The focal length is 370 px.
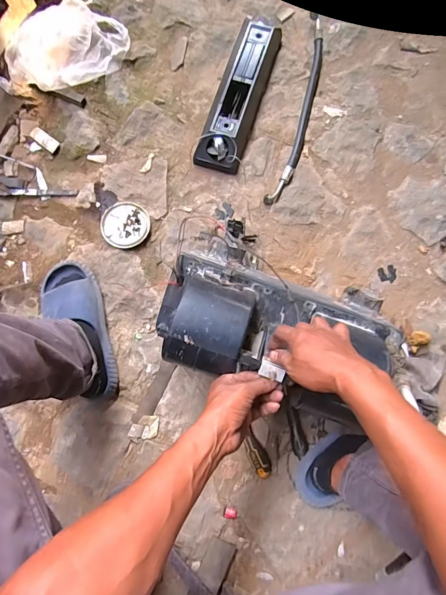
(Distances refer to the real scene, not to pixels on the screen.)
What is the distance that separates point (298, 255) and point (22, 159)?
0.677 meters

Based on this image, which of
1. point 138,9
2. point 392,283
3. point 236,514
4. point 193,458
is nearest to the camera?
point 193,458

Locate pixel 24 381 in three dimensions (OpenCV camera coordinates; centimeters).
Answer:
(-24.6, 10.4, 46.0)

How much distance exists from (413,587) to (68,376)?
1.626 feet

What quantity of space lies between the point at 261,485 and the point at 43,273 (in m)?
0.631

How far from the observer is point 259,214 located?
2.742 ft

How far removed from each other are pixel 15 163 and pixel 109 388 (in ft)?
1.873

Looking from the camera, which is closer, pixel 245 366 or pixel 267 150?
pixel 245 366

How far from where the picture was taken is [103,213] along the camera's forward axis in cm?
82.3

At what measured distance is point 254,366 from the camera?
51.8 centimetres

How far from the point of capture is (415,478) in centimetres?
30.5

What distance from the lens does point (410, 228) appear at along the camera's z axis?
2.708 feet

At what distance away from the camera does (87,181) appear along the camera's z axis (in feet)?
2.789

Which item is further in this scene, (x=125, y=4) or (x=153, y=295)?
(x=125, y=4)

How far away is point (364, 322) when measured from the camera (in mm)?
607

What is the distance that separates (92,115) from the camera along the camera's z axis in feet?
2.843

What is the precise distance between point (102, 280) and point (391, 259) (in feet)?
2.056

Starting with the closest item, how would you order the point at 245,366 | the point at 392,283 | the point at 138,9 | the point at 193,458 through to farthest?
the point at 193,458, the point at 245,366, the point at 392,283, the point at 138,9

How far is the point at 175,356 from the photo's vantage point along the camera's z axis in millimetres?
535

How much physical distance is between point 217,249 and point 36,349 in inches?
12.90

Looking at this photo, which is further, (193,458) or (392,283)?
(392,283)

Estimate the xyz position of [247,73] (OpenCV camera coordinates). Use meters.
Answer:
(0.055, -0.498, 0.829)

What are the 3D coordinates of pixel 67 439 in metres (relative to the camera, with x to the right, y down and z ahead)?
(-0.304, 0.278, 0.728)
